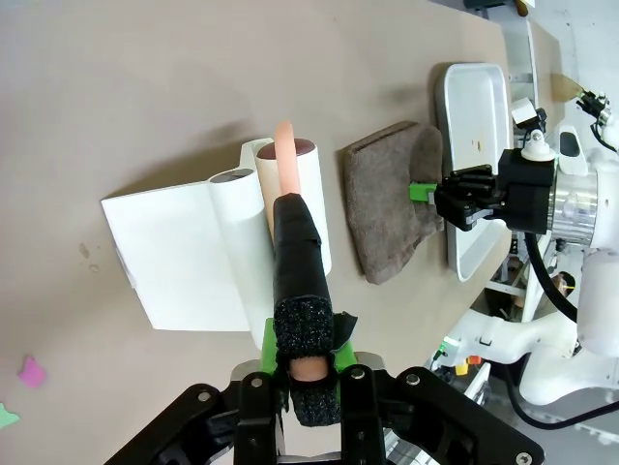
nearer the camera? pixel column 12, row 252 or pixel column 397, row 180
It looks like pixel column 12, row 252 is nearer.
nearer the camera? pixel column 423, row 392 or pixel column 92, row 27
It looks like pixel column 423, row 392 is nearer.
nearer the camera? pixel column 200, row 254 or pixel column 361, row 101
It looks like pixel column 200, row 254 is nearer.
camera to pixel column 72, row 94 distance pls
Estimated at 165 millimeters.
